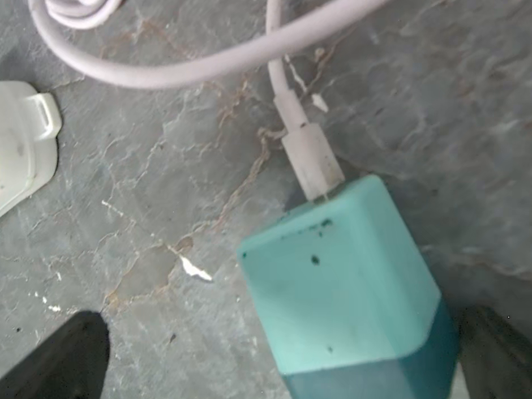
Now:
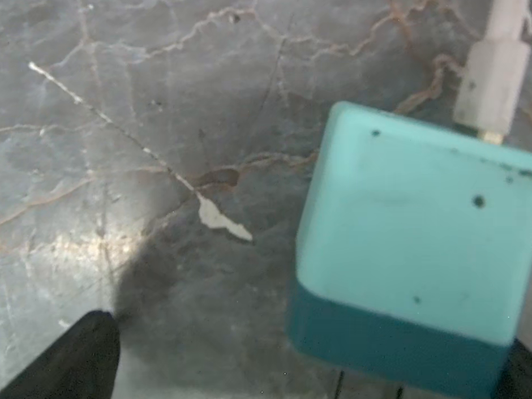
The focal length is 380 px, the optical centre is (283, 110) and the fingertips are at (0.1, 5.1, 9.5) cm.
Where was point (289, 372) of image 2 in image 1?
[262, 372]
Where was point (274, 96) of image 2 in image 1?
[191, 186]
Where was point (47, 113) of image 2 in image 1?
[114, 225]
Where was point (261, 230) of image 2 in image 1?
[213, 273]
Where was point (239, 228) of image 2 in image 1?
[203, 273]
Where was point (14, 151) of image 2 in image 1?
[110, 248]
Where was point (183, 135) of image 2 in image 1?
[162, 222]
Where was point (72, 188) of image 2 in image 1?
[133, 263]
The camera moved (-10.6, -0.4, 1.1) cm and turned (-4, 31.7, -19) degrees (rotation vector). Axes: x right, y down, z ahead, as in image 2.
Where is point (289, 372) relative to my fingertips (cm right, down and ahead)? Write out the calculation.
Same point in image 1: (262, 372)
Lens distortion: small
With the camera's turn undone = (262, 372) rotated by (4, -31.7, 19) degrees = (-83, 337)
Shift in x = -83 - 289 = -372 px
Pixels from centre = -83 - 283 = -366 px
Depth = (focal length * move right - pixels from centre * move ahead) / shift = (380 * (-10.6) - (-366) * 1.1) / (-372) = (-4028 - (-402.6)) / (-372) = -3625.4 / (-372) = 9.7 cm
Right of the camera ~ 0.1 cm
Down from the camera ~ 6.3 cm
Offset = (right, down, depth) - fingertips = (0.1, 6.3, 9.7) - (0.1, 5.1, 9.5) = (0.0, 1.2, 0.2) cm
Between the fingers? maybe
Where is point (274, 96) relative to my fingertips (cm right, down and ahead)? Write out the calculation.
Same point in image 1: (191, 186)
Lens distortion: small
With the camera's turn undone = (191, 186) rotated by (4, -31.7, 19) degrees = (-121, 92)
Shift in x = -121 - 274 = -395 px
Pixels from centre = -121 - 283 = -404 px
Depth = (focal length * move right - pixels from centre * move ahead) / shift = (380 * (-10.6) - (-404) * 1.1) / (-395) = (-4028 - (-444.4)) / (-395) = -3583.6 / (-395) = 9.1 cm
Right of the camera = (x - centre x) * depth / focal length = (274 - 283) * 9.1 / 380 = -0.2 cm
Down from the camera = (y - centre y) * depth / focal length = (96 - 110) * 9.1 / 380 = -0.3 cm
Offset = (right, down, depth) - fingertips = (-0.2, -0.3, 9.1) - (0.1, 5.1, 9.5) = (-0.3, -5.4, -0.4) cm
Between the fingers? no
